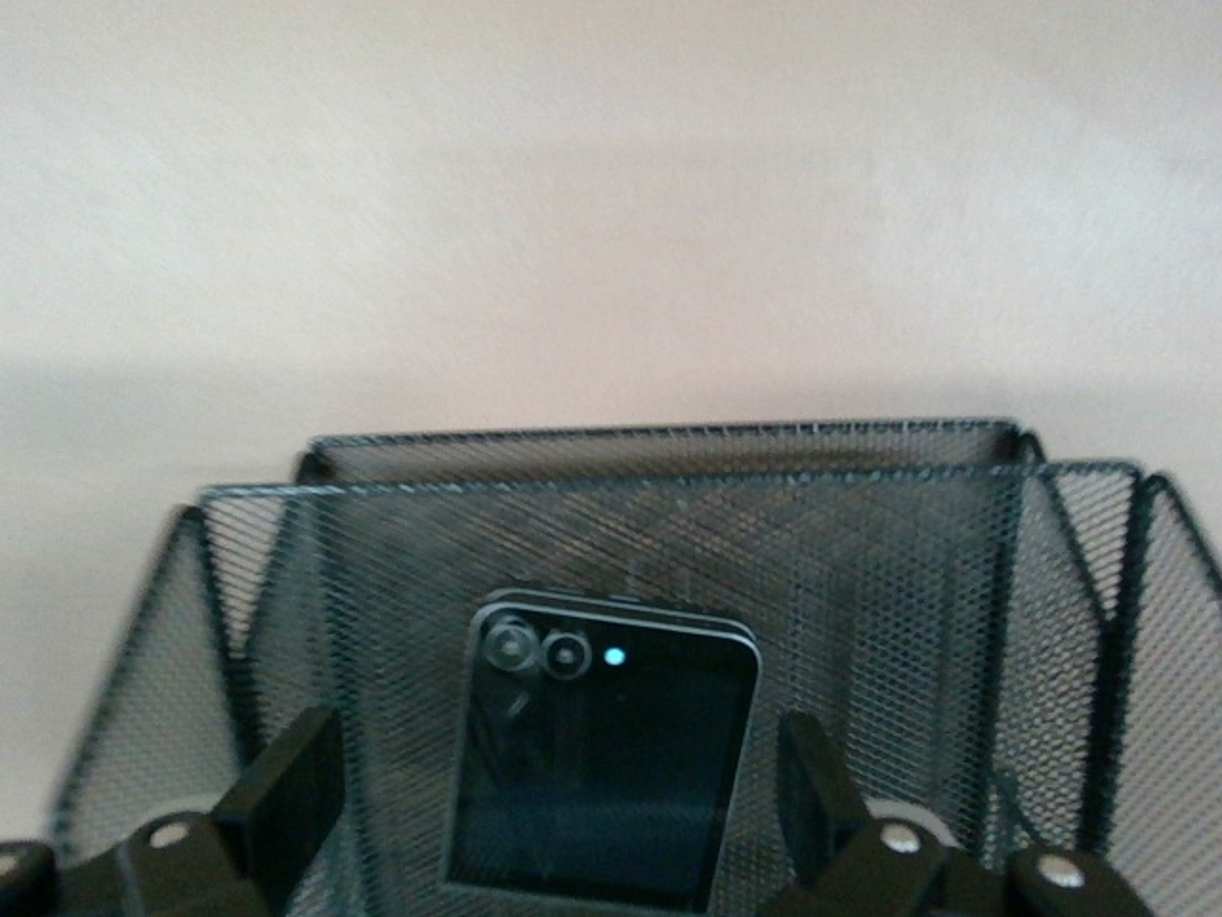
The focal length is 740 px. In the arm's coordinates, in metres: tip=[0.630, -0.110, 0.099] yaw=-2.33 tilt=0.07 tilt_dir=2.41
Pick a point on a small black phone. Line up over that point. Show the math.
Small black phone: at (608, 702)
Spot straight below the gripper: (570, 694)
Gap right in the image ≈ 0.009 m
Gap up in the image ≈ -0.002 m
Image right, in the arm's axes = (cos(yaw), sin(yaw)) = (cos(-2.33), sin(-2.33)) = (-0.688, -0.725)
Image up, in the arm's axes = (-sin(yaw), cos(yaw)) = (0.725, -0.688)
Move = gap right * image right + gap up * image up = 0.009 * (-0.688, -0.725) + (-0.002) * (0.725, -0.688) = (-0.008, -0.005) m
Goal = tip + move = (0.630, -0.110) + (-0.008, -0.005) = (0.622, -0.115) m
Distance to move = sqrt((-0.008)^2 + (-0.005)^2) = 0.009 m
Lined up before the move (within 0.02 m)? 0.009 < 0.02, so yes
